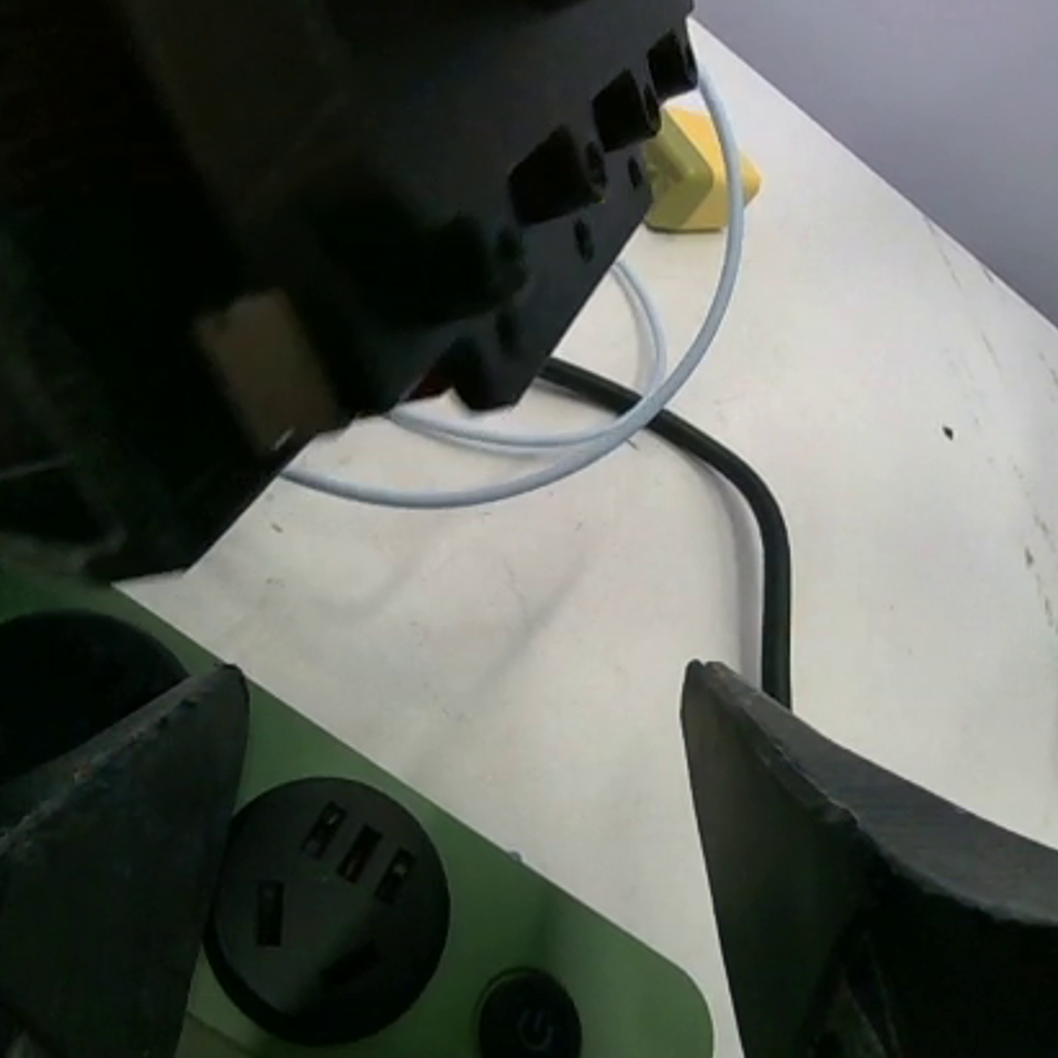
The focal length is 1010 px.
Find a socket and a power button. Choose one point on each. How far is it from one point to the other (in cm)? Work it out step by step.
Socket: pixel (328, 935), depth ≈ 14.0 cm
Power button: pixel (529, 1012), depth ≈ 14.8 cm
Offset in the image plane ≈ 3.2 cm
Depth offset = 14.8 - 14.0 = 0.8 cm
Distance = √(offset in the image plane² + depth offset²) = √(3.2² + 0.8²) = 3.3 cm
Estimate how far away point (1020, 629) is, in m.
0.327
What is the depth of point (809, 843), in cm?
9.2
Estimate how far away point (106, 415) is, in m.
0.062
